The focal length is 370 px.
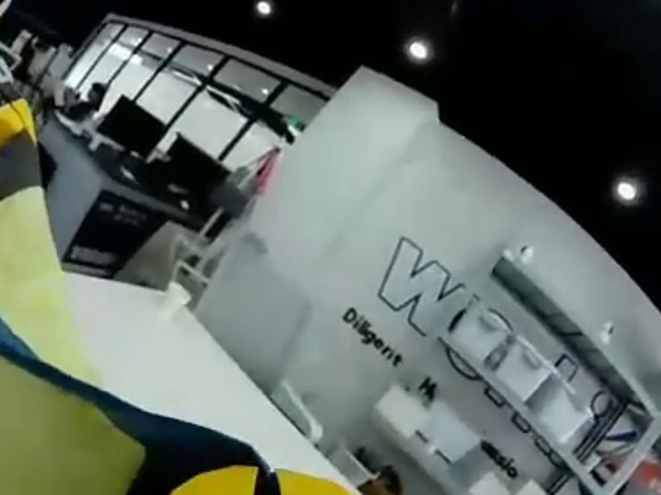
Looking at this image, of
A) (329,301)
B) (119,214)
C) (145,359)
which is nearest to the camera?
(145,359)

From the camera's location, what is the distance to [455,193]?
268.5 centimetres

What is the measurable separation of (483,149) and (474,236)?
0.716m

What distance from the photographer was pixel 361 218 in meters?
2.770

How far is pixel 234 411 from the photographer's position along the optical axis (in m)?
0.768

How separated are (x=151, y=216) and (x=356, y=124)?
1630 millimetres

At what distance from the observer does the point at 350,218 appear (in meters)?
2.641

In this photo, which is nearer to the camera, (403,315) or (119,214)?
(119,214)

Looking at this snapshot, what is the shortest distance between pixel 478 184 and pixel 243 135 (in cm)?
244.8

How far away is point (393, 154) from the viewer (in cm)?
264.0

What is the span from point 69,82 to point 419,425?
663.7 centimetres

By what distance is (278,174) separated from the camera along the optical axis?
277.4 cm

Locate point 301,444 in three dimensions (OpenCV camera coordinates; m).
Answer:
(-0.060, 0.500, 0.858)

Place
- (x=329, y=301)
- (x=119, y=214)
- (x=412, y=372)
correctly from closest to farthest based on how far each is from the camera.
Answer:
(x=119, y=214) < (x=412, y=372) < (x=329, y=301)

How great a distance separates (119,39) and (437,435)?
6912mm

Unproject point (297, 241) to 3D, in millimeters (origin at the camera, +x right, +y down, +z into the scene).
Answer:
(-231, -44, 2664)

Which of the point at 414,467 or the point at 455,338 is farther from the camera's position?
the point at 414,467

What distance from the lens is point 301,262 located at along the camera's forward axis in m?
2.642

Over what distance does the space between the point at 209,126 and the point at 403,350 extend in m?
3.180

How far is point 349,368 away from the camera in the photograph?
253.8cm

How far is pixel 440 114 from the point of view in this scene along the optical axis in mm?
2861

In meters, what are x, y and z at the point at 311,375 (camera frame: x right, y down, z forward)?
(-0.117, 0.916, 2.574)
